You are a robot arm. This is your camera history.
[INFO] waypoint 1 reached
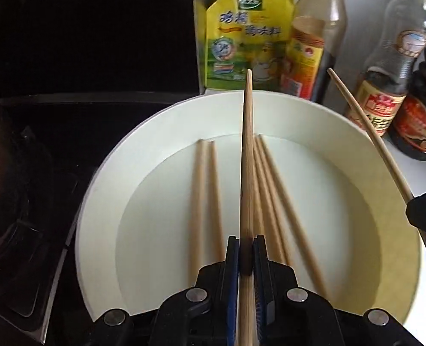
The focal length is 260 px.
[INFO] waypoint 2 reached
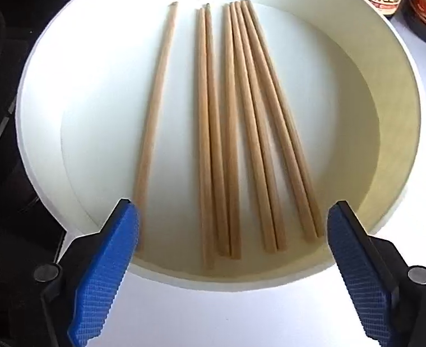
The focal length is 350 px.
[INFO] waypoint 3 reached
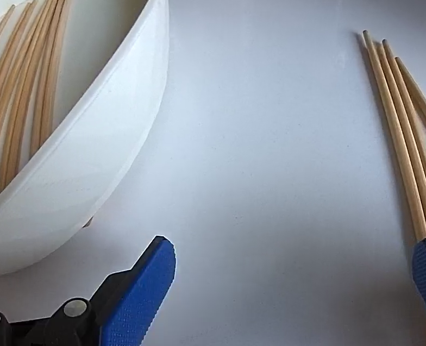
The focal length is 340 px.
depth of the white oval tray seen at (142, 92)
0.155 metres
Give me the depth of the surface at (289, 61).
0.212 metres
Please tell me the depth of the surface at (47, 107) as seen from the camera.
0.189 metres
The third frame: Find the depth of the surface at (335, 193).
0.168 metres
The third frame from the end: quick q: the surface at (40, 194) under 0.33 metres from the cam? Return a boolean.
True
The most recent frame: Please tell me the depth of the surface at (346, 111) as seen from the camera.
0.189 metres
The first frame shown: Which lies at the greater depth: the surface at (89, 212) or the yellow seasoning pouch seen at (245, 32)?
The yellow seasoning pouch seen at (245, 32)
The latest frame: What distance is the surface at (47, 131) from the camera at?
0.181 metres
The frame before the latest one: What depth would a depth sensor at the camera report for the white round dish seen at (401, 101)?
0.228 metres
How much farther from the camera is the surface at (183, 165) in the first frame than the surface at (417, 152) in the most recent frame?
0.121 metres
